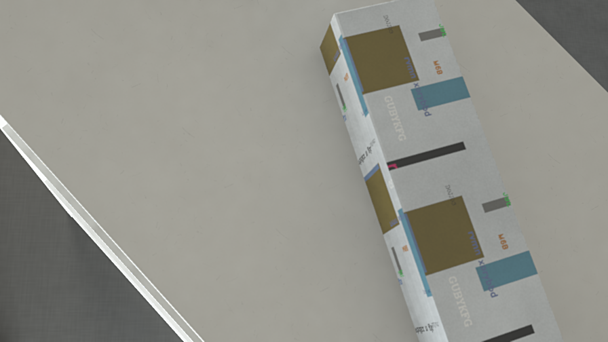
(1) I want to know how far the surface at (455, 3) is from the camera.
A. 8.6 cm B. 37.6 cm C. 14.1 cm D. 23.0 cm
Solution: B
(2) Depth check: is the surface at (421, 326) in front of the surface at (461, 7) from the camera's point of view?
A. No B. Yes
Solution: B
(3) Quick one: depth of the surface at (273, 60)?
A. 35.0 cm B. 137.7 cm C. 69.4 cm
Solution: A
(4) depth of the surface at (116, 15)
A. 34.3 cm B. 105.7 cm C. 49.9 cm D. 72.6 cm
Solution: A
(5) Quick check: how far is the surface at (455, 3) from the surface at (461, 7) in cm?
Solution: 0.4 cm
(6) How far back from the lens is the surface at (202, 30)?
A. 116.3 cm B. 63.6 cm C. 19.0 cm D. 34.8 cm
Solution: D
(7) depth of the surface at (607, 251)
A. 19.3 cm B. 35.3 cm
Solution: B
